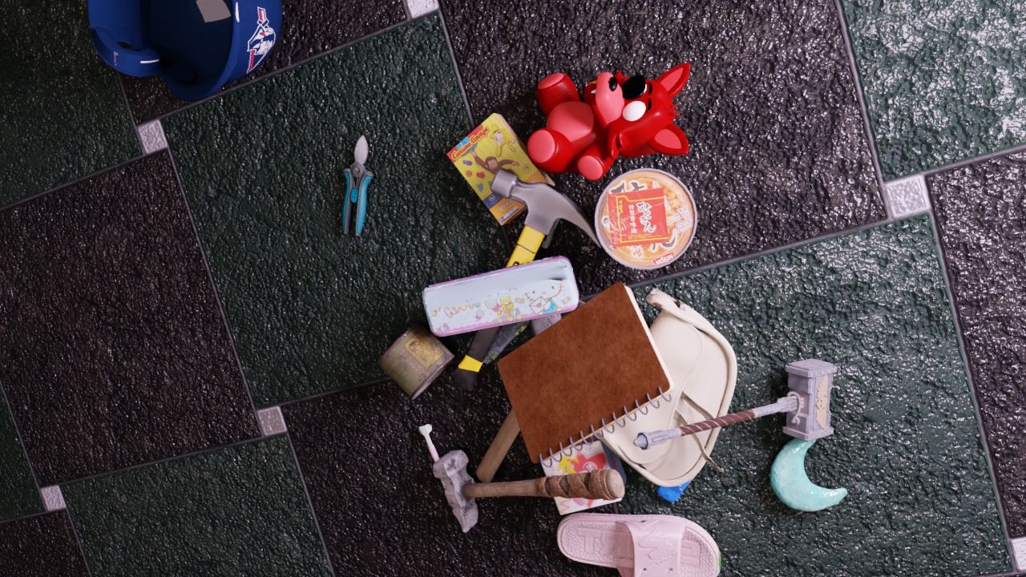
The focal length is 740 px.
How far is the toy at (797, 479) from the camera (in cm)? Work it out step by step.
Edge pixels: (786, 444), (825, 508)
True size across the line of sight: about 10.3 cm
Size in the image = sqrt((825 - 786)^2 + (508 - 444)^2) = 75 px
Depth = focal length * true size / size in the image = 740 * 10.3 / 75 = 101.6 cm
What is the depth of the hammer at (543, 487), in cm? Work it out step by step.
Edge pixels: (450, 506), (616, 471)
True size across the line of sight: about 23.9 cm
Size in the image = sqrt((616 - 450)^2 + (506 - 471)^2) = 170 px
Depth = focal length * true size / size in the image = 740 * 23.9 / 170 = 104.0 cm
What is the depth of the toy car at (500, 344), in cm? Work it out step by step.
Edge pixels: (523, 321), (482, 362)
True size across the line of sight: about 8.4 cm
Size in the image = sqrt((523 - 482)^2 + (362 - 321)^2) = 58 px
Depth = focal length * true size / size in the image = 740 * 8.4 / 58 = 107.2 cm
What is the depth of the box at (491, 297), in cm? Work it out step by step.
Edge pixels: (426, 315), (575, 280)
True size across the line of sight: about 20.9 cm
Size in the image = sqrt((575 - 426)^2 + (315 - 280)^2) = 153 px
Depth = focal length * true size / size in the image = 740 * 20.9 / 153 = 101.1 cm
